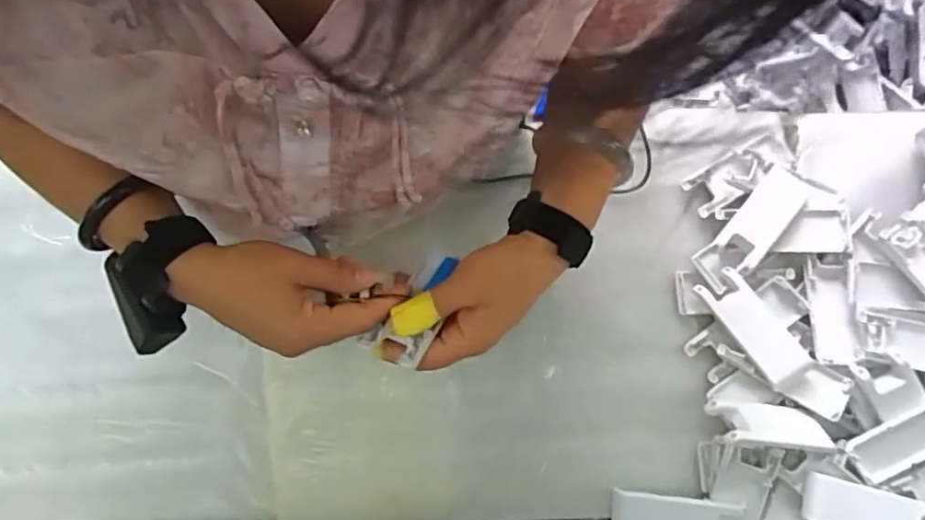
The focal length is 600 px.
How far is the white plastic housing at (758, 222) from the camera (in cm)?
54.5
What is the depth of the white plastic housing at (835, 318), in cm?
52.7
